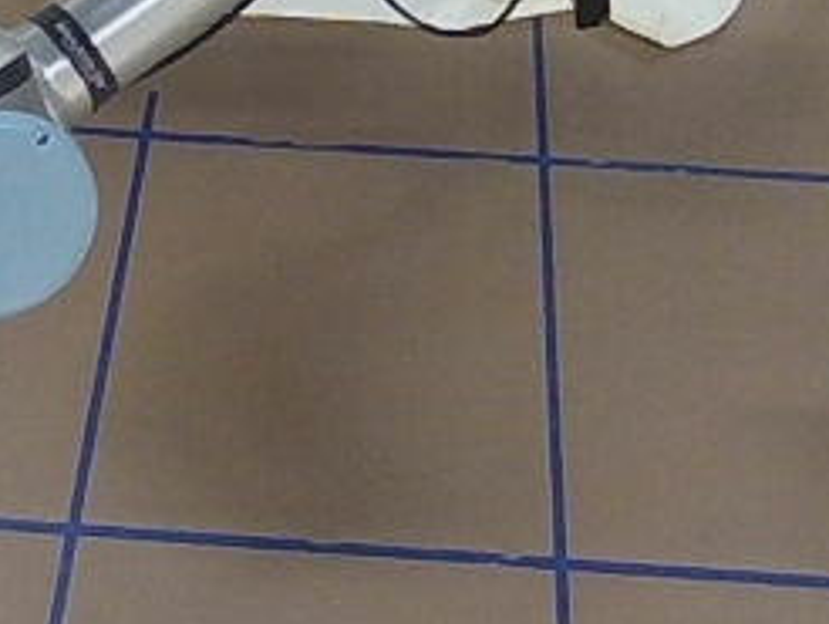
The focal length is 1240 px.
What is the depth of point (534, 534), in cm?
102.0
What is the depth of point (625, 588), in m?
0.995
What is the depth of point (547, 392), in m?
1.093
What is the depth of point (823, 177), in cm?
122.8
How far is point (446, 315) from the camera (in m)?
1.138
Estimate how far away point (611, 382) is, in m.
1.099
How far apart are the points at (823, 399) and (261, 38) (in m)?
0.650
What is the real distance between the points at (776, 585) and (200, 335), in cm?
52.3
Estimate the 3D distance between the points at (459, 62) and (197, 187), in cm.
31.2
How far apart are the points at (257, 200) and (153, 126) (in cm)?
14.0
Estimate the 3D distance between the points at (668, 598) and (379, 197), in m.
0.444
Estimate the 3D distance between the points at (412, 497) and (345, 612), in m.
0.110
